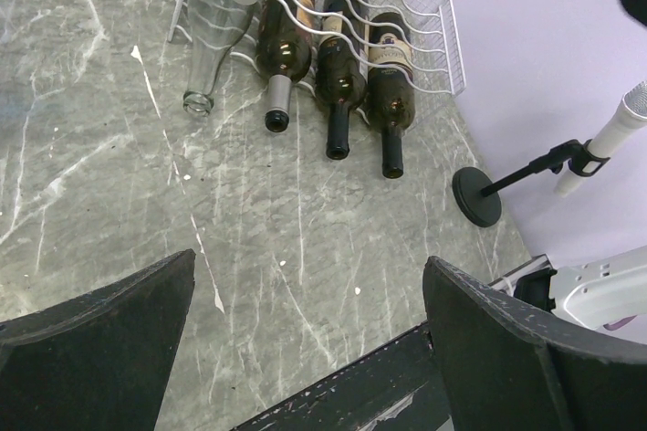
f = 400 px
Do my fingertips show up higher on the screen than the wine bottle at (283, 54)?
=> No.
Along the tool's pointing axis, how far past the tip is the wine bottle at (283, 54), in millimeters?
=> Roughly 387 mm.
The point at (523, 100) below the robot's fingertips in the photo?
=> No.
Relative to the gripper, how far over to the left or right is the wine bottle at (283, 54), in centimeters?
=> About 4.9 cm left.
